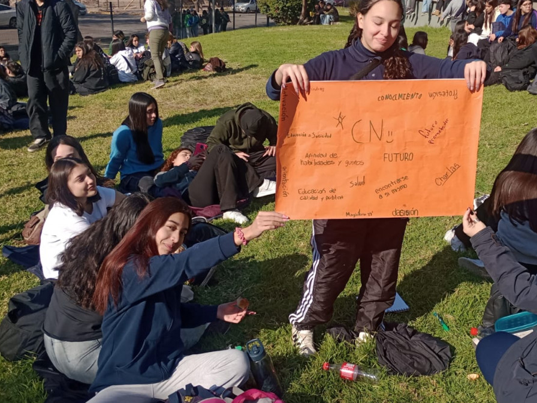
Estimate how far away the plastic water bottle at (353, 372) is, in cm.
366.6
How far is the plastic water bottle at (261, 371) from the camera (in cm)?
339.5
